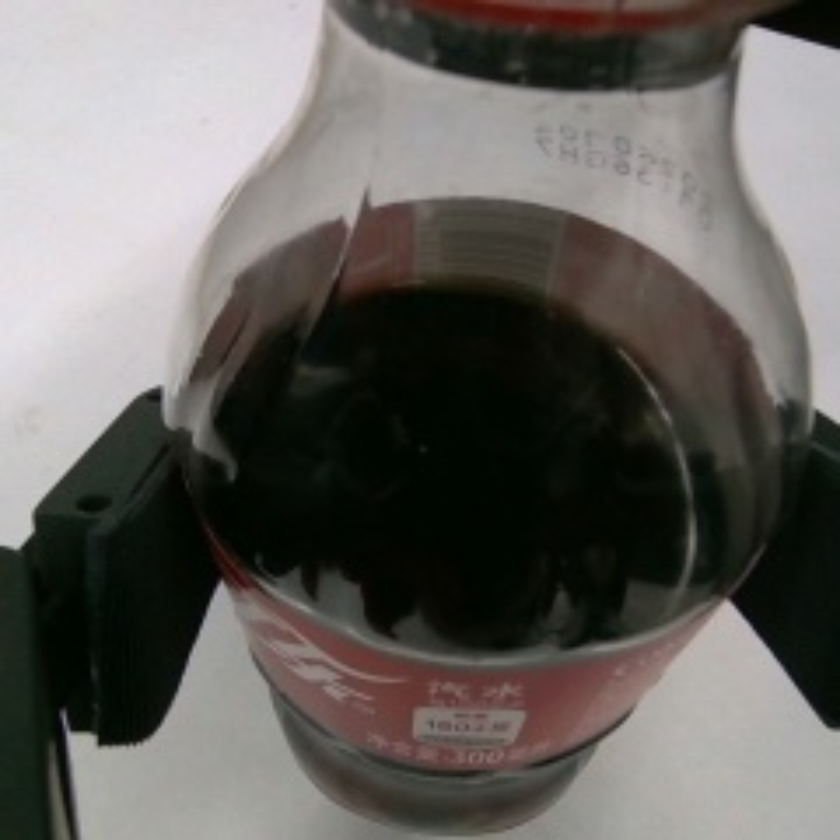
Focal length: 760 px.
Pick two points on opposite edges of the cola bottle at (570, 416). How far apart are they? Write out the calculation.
Real span ≈ 6.9 cm
Edge pixels: (169, 416), (810, 416)
Span in the image = 810 - 169 = 641 px
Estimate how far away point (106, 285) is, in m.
0.265
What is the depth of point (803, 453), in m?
0.082
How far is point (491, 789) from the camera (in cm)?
10.1
